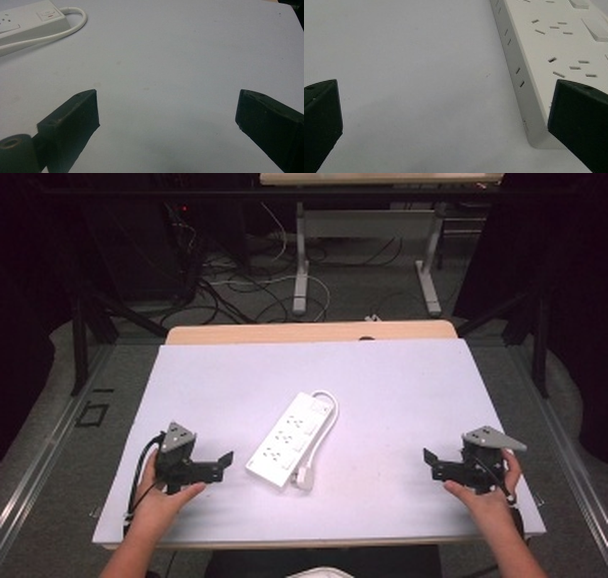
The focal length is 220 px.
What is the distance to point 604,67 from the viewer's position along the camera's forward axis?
0.171m

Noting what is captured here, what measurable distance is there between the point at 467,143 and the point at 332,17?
169mm

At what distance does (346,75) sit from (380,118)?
0.048 m

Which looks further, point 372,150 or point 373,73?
point 373,73

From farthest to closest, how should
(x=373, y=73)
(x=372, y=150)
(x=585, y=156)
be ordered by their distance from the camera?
(x=373, y=73) > (x=372, y=150) > (x=585, y=156)

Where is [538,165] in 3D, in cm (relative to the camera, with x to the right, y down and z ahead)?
(5.1, 5.0, 14.6)

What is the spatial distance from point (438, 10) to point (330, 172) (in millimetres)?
175

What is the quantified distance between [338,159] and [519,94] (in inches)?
5.17

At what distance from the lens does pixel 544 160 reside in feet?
0.488

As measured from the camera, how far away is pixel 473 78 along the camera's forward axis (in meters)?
0.181

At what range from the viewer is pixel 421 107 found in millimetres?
157

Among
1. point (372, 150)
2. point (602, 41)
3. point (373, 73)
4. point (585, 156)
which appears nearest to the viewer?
point (585, 156)

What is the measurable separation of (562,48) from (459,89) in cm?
8.4

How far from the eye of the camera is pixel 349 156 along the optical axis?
12.9 centimetres

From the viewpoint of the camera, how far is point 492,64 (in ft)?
0.633

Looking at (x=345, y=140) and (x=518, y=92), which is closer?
(x=345, y=140)

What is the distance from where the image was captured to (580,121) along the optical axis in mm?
86

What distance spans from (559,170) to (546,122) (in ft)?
0.113

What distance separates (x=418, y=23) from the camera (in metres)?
0.212

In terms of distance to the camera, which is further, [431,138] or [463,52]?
[463,52]

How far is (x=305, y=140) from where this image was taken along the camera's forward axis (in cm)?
6.4

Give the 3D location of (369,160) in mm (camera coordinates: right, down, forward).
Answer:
(-53, 45, 130)

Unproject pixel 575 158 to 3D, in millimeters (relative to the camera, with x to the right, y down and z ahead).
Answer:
(77, 47, 153)
